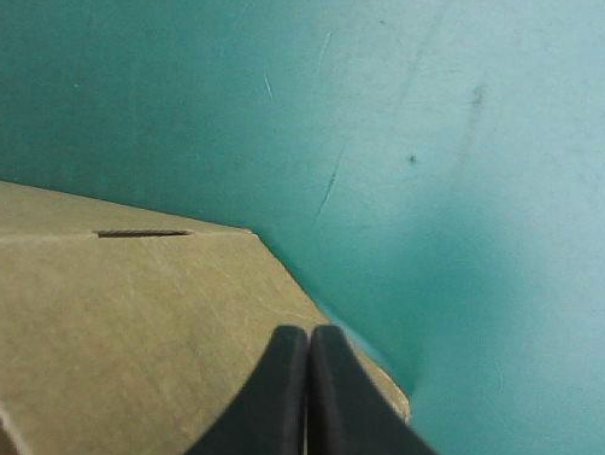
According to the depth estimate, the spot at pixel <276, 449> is 0.076 meters from the camera.
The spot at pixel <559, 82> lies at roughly 0.245 meters from the camera.
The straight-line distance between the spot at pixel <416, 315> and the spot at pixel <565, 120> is 0.103 meters.
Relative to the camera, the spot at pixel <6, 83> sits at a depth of 0.308 meters.
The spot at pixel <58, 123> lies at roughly 0.303 meters from the camera.
